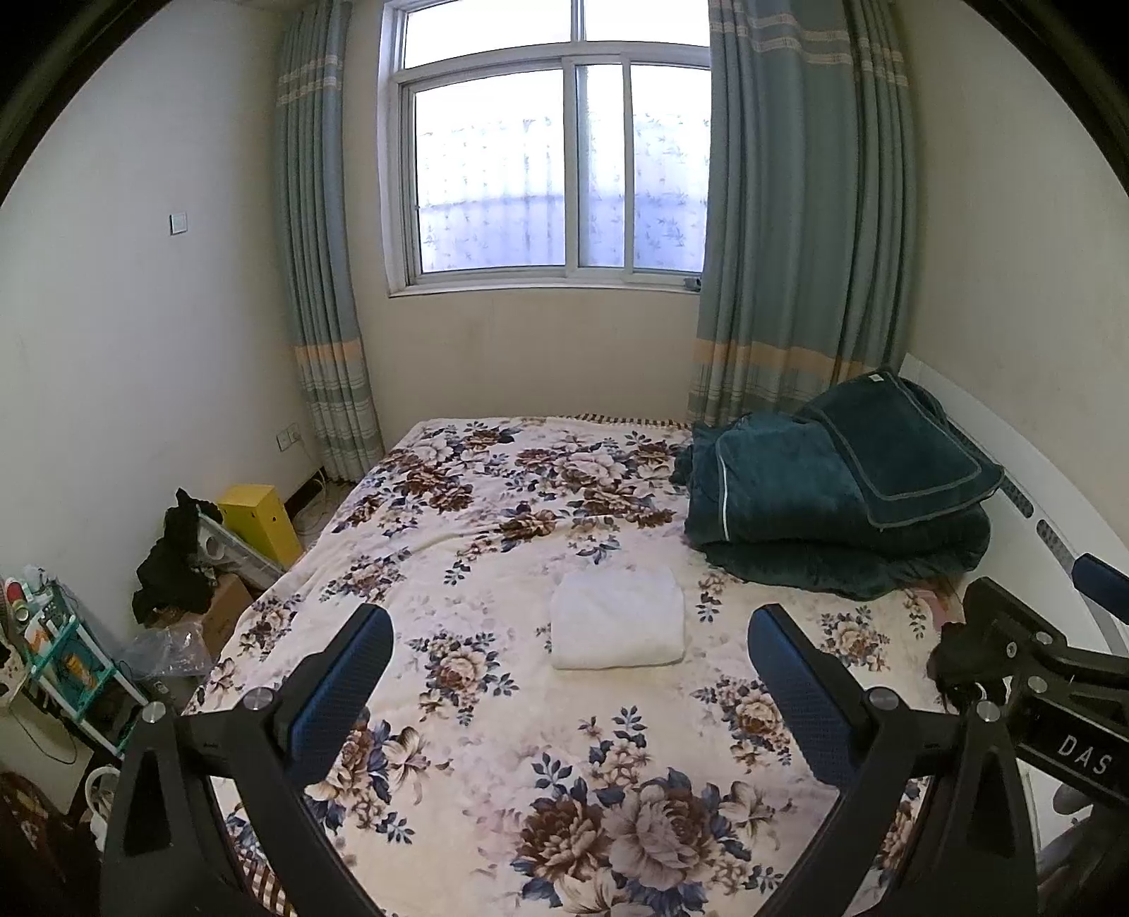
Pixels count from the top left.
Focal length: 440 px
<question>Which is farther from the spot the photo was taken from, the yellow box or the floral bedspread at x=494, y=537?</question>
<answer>the yellow box</answer>
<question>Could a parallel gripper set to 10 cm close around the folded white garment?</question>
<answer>no</answer>
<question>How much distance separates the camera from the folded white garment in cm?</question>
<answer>67.8 cm</answer>
